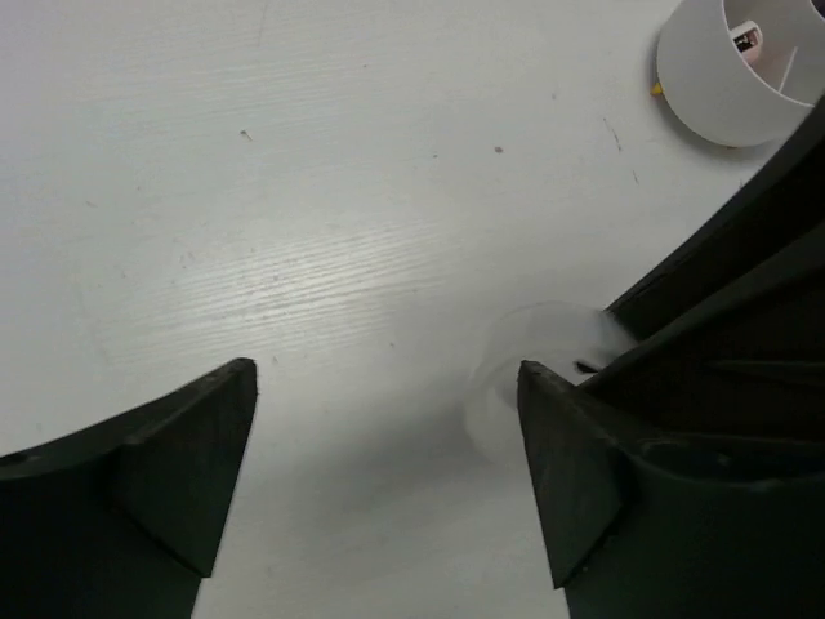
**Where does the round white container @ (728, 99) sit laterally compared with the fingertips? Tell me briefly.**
Just about 25.8 cm right.

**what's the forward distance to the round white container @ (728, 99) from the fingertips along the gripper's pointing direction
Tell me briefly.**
Around 29.7 cm to go.

